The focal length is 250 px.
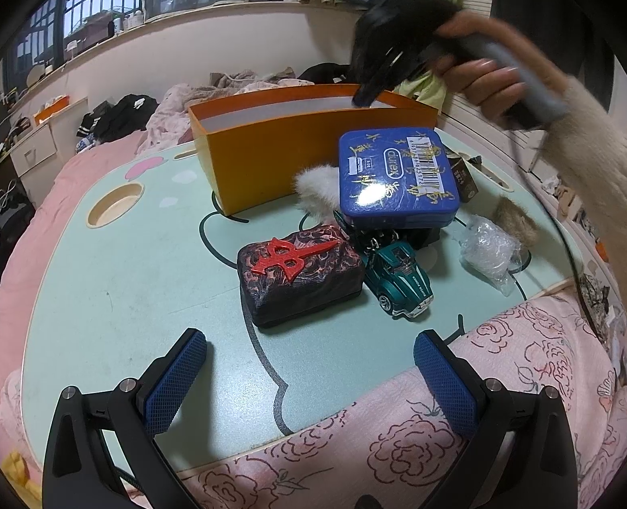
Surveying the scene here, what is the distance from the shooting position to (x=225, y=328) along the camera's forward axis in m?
0.126

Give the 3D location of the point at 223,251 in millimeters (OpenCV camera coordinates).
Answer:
(-62, -2, 163)

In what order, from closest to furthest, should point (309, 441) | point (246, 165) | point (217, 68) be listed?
1. point (309, 441)
2. point (246, 165)
3. point (217, 68)

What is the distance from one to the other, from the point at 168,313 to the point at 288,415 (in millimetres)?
90

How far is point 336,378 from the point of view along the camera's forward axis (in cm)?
11.3

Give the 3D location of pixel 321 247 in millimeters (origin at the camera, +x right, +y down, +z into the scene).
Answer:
(4, -4, 130)

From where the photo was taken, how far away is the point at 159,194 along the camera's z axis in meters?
0.202

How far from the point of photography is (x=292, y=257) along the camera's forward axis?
0.404 feet

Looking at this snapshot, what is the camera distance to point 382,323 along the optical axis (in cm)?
13.4

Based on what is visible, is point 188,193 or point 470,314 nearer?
point 470,314

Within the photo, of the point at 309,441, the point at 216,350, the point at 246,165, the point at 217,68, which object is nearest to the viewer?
the point at 309,441

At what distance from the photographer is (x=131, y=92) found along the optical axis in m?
0.728

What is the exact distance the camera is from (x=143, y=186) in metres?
0.205

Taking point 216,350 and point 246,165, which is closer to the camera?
point 216,350

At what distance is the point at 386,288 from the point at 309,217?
0.090 meters

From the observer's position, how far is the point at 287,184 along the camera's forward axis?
199mm

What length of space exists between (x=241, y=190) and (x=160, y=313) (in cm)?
10.7

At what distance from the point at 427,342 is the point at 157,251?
18.1 cm

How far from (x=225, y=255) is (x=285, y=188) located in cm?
7.8

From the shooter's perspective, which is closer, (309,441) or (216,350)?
(309,441)

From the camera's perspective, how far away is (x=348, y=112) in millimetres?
178

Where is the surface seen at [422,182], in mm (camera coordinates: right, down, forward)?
(63, -41, 127)

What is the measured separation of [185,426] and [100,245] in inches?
6.48
